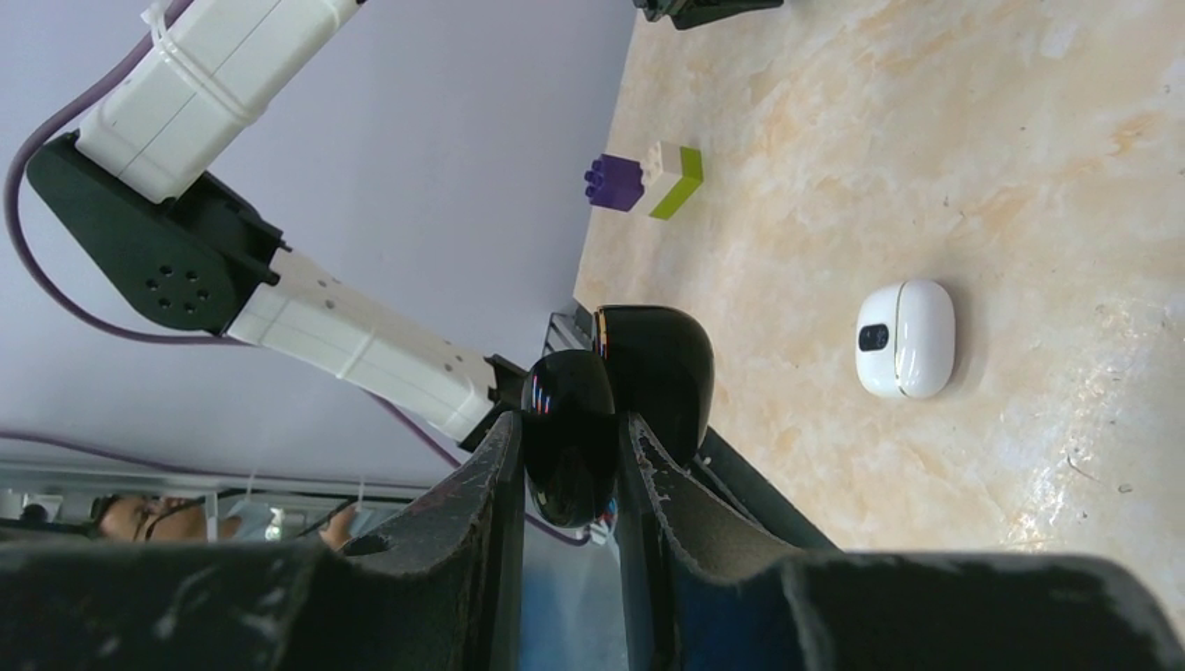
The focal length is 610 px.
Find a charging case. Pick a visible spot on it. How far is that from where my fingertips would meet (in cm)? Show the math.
Where the fingertips would meet: pixel (576, 423), depth ≈ 14.9 cm
Charging case: pixel (907, 313), depth ≈ 26.1 cm
Ahead = object depth - fingertip depth = 26.1 - 14.9 = 11.2 cm
Right of the fingertips ≈ 14.1 cm
Down from the fingertips ≈ -3.2 cm
Distance = √(ahead² + right² + down²) = √(11.2² + 14.1² + (-3.2)²) = 18.3 cm
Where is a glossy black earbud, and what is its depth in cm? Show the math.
Pixel: (569, 427)
Edges: (567, 351), (572, 526)
Apparent size = √((572 - 567)² + (526 - 351)²) = 175 px
Physical size ≈ 3.9 cm
Distance from the camera = focal length × physical size / apparent size = 610 × 3.9 / 175 = 13.6 cm
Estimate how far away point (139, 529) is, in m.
0.741
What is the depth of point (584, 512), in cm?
13.2
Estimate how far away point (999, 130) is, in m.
0.256
